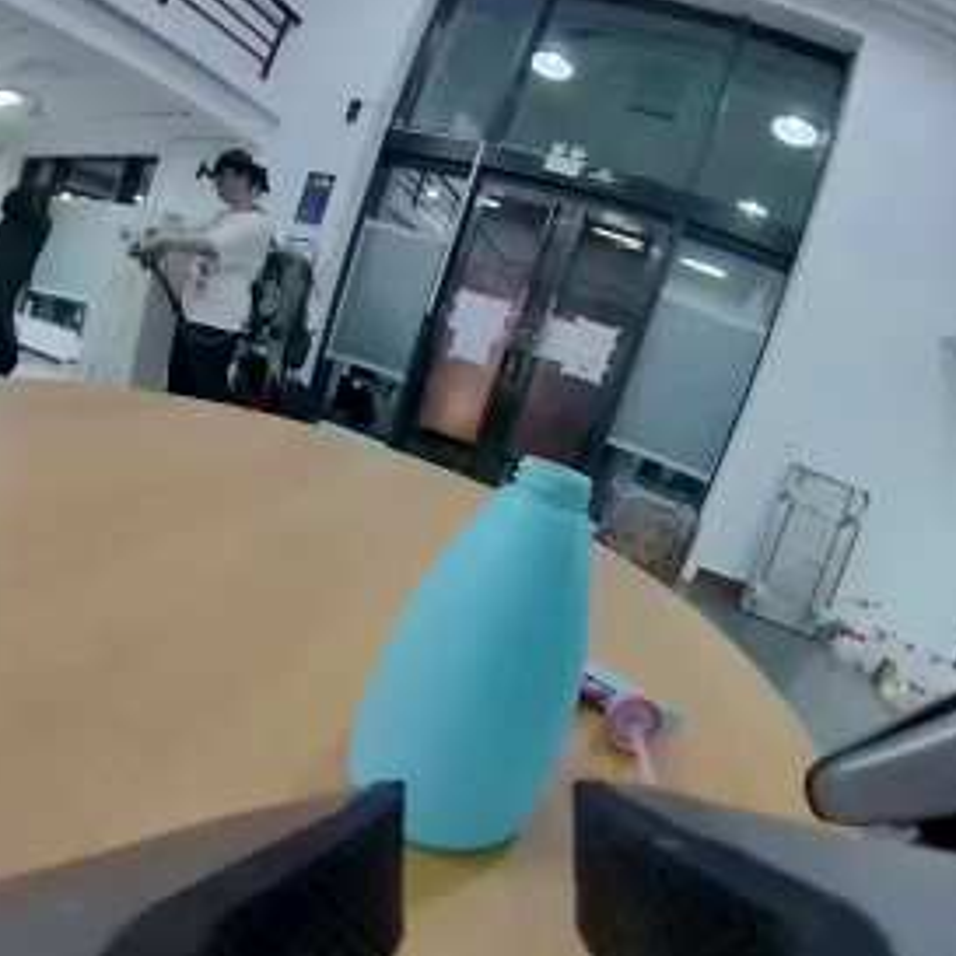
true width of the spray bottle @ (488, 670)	7.6 centimeters
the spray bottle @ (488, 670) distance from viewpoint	19.5 centimeters
